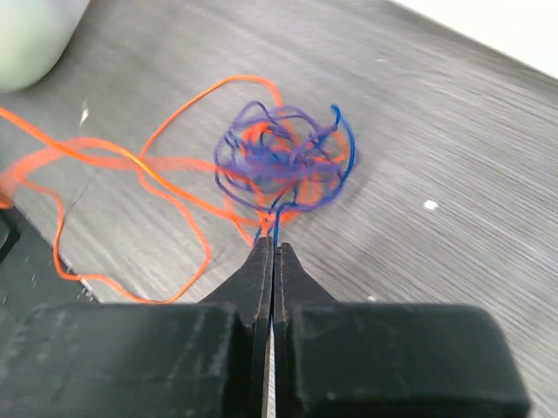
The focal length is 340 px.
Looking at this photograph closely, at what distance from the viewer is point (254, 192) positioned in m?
0.22

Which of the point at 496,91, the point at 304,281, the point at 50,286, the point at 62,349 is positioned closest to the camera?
the point at 62,349

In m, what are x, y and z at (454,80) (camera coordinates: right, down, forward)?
(0.102, -0.075, 0.198)

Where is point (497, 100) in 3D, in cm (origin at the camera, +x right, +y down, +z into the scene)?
(12.1, -6.1, 18.9)

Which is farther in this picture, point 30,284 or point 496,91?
point 30,284

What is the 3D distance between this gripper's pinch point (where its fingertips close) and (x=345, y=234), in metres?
0.07

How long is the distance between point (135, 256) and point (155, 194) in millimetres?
47

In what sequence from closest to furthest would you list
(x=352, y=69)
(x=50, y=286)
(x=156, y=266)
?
(x=352, y=69), (x=156, y=266), (x=50, y=286)

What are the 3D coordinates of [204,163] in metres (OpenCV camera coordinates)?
(-0.054, -0.032, 0.241)

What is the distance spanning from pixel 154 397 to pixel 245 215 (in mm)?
196

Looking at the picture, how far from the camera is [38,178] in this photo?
0.29 metres

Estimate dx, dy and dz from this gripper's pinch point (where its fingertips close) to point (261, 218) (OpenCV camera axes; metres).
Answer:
(-0.009, -0.012, 0.072)

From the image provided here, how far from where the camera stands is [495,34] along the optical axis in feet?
0.54

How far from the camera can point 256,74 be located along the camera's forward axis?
0.785ft

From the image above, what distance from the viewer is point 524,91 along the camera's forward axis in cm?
18.5

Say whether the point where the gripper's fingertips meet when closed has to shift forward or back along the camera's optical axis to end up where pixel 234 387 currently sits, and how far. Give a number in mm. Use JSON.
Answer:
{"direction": "back", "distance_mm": 102}

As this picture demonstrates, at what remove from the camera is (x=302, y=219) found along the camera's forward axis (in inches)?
8.38

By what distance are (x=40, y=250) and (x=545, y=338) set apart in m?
0.35

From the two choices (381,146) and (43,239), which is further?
(43,239)

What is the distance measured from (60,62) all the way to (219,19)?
0.16 meters

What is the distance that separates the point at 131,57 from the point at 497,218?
0.945 ft

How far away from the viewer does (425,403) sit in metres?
0.03

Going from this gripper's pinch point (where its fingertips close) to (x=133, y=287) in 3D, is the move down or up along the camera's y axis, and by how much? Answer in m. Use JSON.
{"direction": "down", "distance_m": 0.039}

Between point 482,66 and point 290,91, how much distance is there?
0.12 metres

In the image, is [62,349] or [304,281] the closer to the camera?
[62,349]

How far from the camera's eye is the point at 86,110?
285mm

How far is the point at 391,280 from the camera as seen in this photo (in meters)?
0.19
